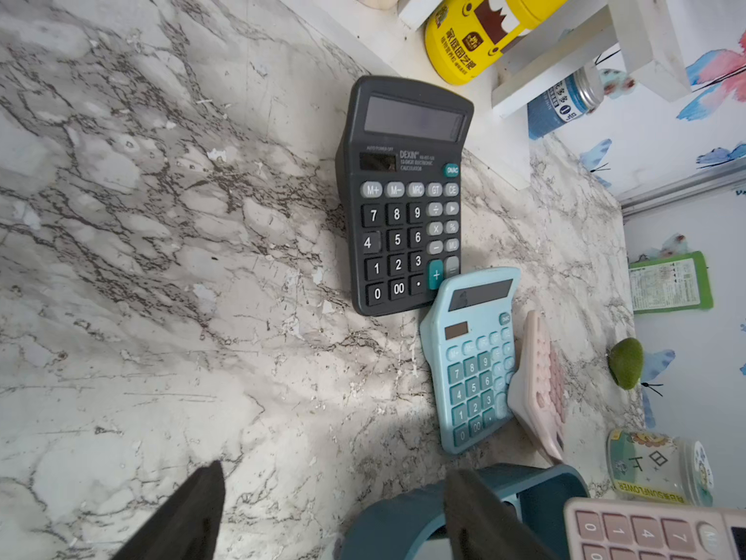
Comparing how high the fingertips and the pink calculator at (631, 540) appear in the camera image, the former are higher.
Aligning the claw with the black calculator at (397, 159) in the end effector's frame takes 0.047 m to the right and 0.065 m up.
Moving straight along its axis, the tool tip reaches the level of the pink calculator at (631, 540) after 0.066 m.
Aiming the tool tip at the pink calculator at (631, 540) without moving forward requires 0.204 m to the right and 0.151 m down.
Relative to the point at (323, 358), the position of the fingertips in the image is lower.
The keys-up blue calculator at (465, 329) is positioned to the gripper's right.
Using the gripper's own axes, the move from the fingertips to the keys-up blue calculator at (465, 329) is 0.118 m to the right, 0.067 m down and 0.185 m forward.
